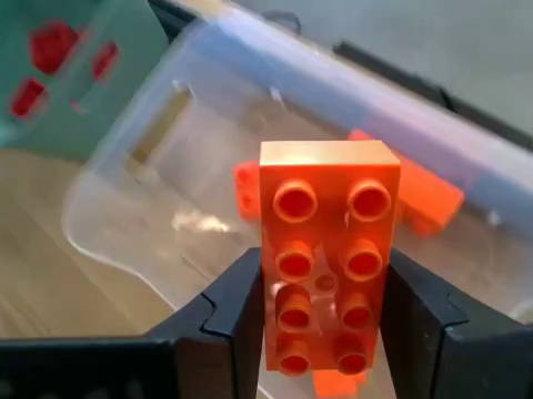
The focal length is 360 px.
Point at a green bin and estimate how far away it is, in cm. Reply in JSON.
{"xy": [42, 55], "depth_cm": 28.8}
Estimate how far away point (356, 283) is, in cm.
8.7
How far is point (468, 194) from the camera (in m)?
0.19
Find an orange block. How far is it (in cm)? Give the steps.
Pixel: (329, 255)
Edges: (262, 258), (389, 258)
Size in the image = 389 - 262 = 127 px
True size ≈ 3.0 cm
Distance from the camera = focal length · true size / size in the image = 360 · 3.0 / 127 = 8.5 cm
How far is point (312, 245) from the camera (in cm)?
8.4
